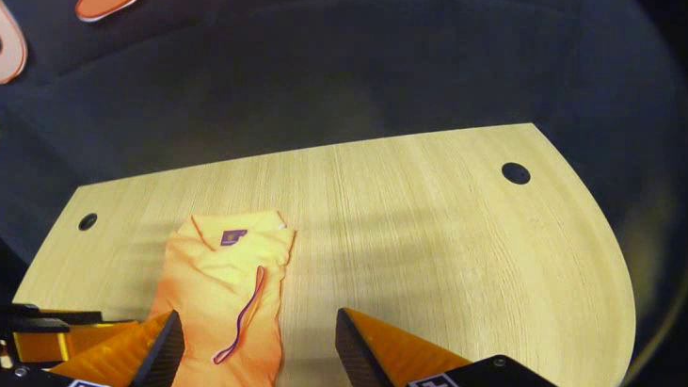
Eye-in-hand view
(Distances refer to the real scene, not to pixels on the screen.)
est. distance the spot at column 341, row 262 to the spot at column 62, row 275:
50.3 cm
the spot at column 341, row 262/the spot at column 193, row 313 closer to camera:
The spot at column 193, row 313
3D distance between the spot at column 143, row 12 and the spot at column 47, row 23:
18.4 cm
